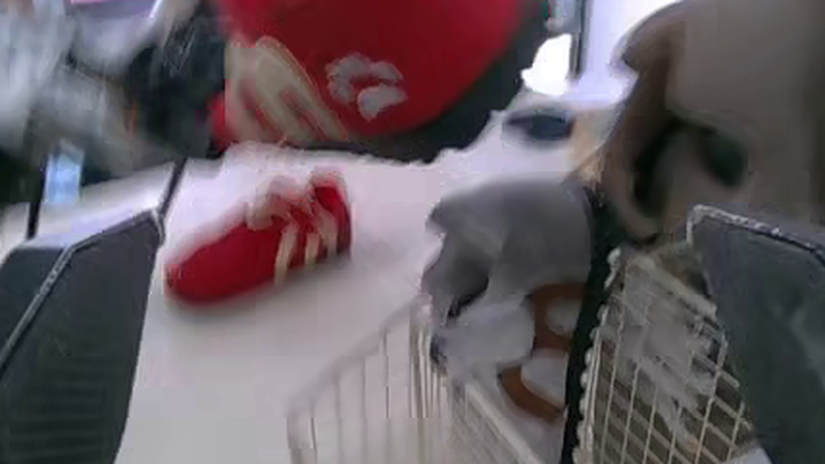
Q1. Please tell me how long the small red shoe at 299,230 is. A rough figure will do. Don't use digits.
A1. sixteen centimetres

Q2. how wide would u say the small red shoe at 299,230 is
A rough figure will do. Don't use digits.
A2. six centimetres

